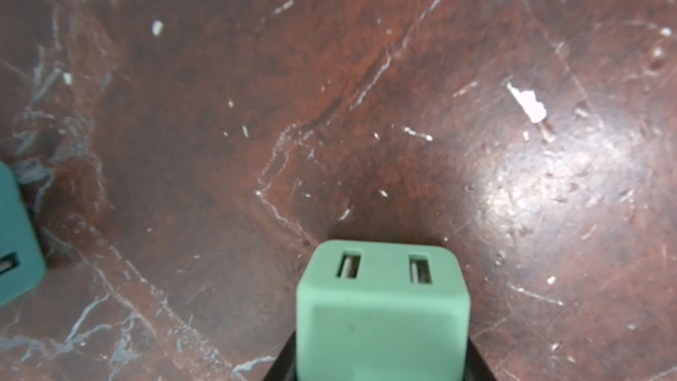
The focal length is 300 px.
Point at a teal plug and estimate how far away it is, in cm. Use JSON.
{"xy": [383, 296], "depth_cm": 6.7}
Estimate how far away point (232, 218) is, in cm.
9.1
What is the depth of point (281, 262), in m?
0.09
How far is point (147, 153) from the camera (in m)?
0.09
